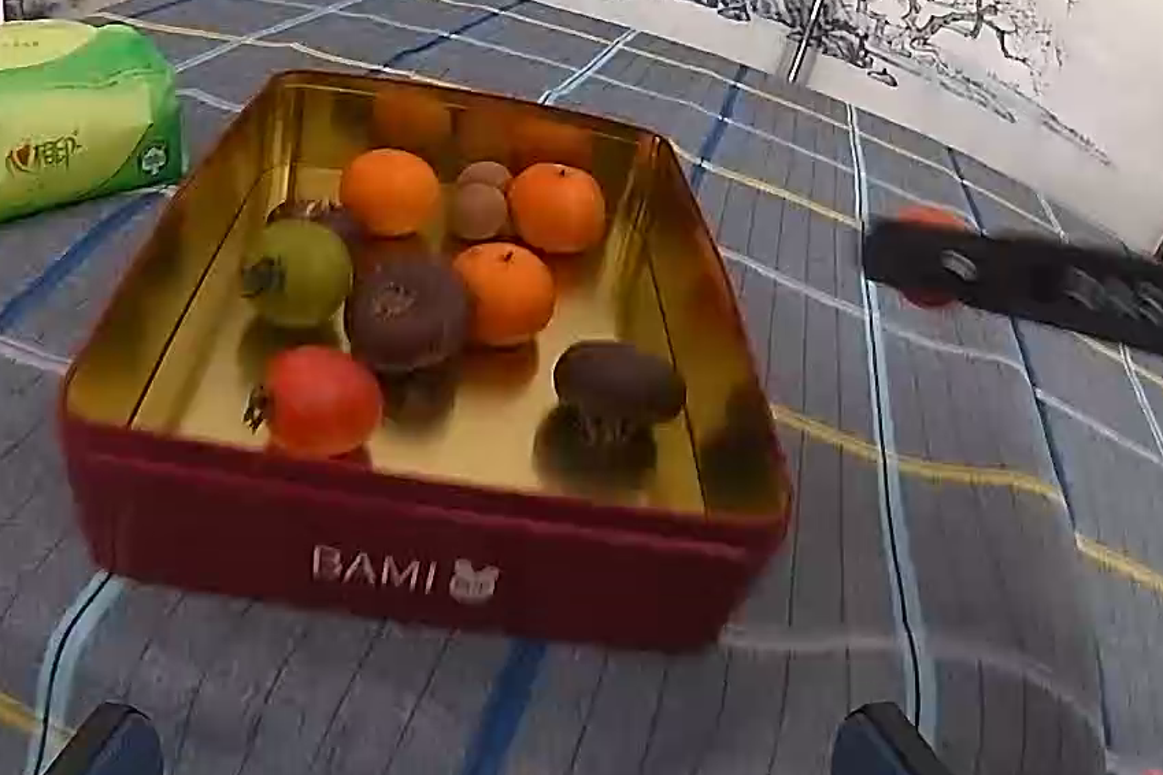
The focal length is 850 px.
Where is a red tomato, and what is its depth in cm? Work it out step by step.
Pixel: (317, 399)
Edge pixels: (265, 379), (373, 430)
Apparent span = sqrt((373 - 265)**2 + (430 - 379)**2) = 119 px
Actual span ~ 3.3 cm
Distance from the camera = focal length * actual span / apparent span = 850 * 3.3 / 119 = 23.6 cm
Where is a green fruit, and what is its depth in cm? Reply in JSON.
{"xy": [295, 281], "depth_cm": 25.7}
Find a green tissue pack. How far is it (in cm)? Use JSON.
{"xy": [43, 114], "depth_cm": 28.1}
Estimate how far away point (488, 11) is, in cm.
63.6
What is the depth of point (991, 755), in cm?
17.8
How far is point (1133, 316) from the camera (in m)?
0.125
